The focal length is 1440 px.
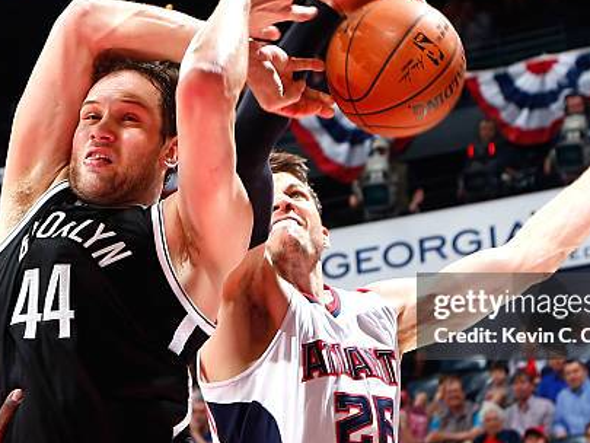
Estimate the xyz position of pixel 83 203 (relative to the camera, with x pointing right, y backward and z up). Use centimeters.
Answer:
(-51, -350, 4)

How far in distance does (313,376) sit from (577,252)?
744 centimetres

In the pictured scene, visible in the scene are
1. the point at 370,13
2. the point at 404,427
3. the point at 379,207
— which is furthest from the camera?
the point at 379,207

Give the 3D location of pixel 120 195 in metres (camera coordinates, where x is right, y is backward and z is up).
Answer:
(-0.42, -3.50, 0.06)

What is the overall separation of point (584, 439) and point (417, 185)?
5.11 metres

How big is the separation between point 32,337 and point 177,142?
0.62 m

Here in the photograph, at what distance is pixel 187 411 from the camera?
11.3 ft

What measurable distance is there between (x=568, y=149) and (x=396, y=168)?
67.8 inches

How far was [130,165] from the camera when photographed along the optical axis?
3.50m

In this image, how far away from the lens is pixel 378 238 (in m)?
12.3

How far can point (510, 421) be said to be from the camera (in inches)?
362

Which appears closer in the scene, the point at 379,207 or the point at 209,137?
the point at 209,137

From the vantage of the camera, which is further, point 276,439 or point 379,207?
point 379,207

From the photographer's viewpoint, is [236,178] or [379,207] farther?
[379,207]

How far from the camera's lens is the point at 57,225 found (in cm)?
344

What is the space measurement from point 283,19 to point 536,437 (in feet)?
18.7

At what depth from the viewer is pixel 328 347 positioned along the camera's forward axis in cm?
450

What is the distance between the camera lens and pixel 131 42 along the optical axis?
3.64 m

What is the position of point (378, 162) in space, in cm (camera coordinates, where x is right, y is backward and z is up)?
(73, -1260, 52)

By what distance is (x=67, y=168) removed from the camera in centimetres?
363

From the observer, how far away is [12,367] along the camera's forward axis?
11.0 feet

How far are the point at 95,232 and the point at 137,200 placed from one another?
174 mm

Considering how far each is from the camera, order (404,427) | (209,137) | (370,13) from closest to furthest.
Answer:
(209,137)
(370,13)
(404,427)
